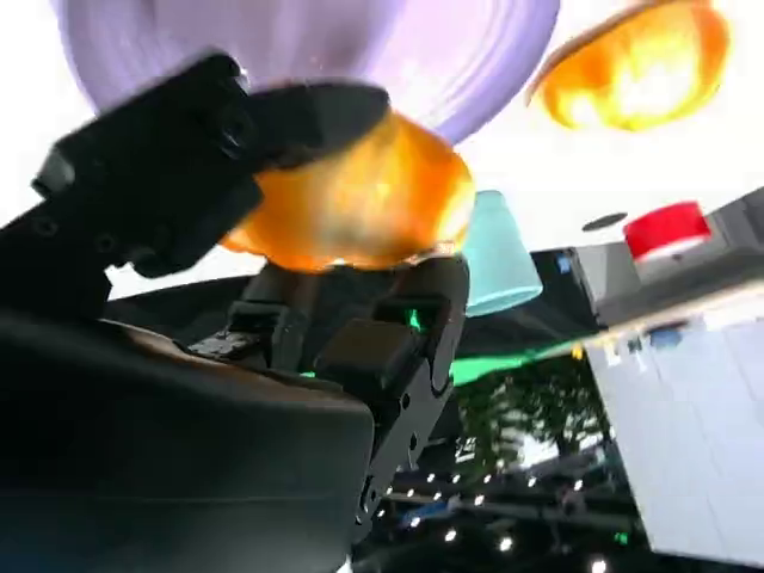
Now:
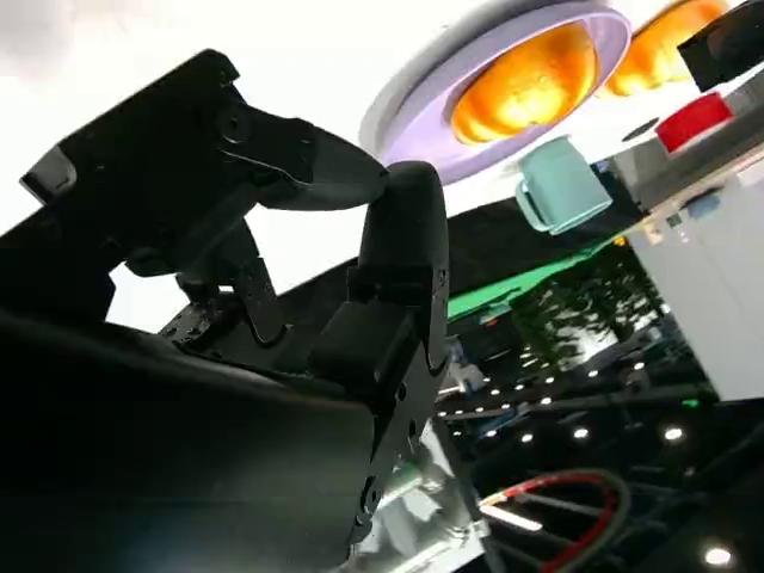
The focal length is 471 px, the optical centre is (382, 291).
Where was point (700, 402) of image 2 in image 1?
[629, 539]
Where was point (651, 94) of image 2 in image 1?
[618, 170]
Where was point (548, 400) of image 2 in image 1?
[481, 500]
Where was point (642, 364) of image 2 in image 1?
[581, 485]
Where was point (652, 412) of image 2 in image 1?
[581, 538]
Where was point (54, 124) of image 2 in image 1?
out of view
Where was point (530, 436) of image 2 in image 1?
[454, 535]
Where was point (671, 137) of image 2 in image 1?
[639, 243]
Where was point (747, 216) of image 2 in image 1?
[708, 358]
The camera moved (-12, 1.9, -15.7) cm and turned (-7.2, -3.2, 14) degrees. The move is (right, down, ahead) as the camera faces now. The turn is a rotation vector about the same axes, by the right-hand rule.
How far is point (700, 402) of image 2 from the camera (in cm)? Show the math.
Match in image 1: (629, 539)
Lens distortion: small
With the camera's turn undone = (629, 539) rotated by (7.2, 3.2, -14) degrees = (696, 408)
Shift in y = 408 - 402 = 6 px, too small to triangulate
Estimated depth: about 421.9 cm
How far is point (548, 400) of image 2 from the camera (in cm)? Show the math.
Match in image 1: (481, 500)
Lens distortion: small
With the camera's turn undone = (481, 500) rotated by (7.2, 3.2, -14) degrees = (543, 404)
Shift in x = 543 - 548 = -5 px, too small to triangulate
Estimated depth: about 486.5 cm
